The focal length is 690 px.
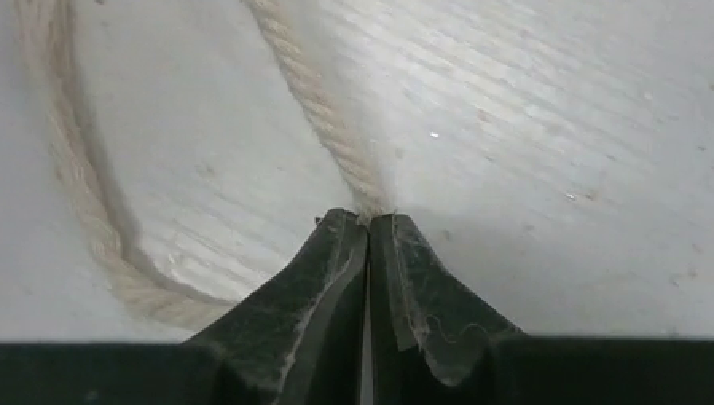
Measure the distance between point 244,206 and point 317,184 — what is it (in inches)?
0.70

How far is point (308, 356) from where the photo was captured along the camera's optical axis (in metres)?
0.077

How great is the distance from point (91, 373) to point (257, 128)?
0.423 feet

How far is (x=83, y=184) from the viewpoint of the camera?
0.542 feet

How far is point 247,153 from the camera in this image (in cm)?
16.0

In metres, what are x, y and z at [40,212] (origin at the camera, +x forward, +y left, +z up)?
(0.169, 0.076, -0.002)

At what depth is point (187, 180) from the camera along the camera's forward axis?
0.163m

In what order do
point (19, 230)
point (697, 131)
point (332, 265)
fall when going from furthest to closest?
point (19, 230) > point (697, 131) > point (332, 265)

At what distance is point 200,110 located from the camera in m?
0.162

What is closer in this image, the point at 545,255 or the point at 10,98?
the point at 545,255

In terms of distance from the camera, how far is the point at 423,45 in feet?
0.504

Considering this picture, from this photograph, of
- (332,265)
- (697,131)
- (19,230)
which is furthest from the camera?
(19,230)

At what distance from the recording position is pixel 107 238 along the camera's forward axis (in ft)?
0.541

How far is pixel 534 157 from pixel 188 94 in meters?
0.081

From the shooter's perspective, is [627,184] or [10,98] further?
[10,98]

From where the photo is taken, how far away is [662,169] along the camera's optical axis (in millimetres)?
145

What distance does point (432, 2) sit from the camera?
0.153m

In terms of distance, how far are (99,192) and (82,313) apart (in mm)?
29

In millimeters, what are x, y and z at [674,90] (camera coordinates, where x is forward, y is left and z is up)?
(144, -68, 24)

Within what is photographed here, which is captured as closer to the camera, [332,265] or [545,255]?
[332,265]

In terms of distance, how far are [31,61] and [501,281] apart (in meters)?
0.124

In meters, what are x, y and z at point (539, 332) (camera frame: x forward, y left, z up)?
(0.149, -0.039, -0.027)

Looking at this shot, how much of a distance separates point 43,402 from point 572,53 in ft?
0.450
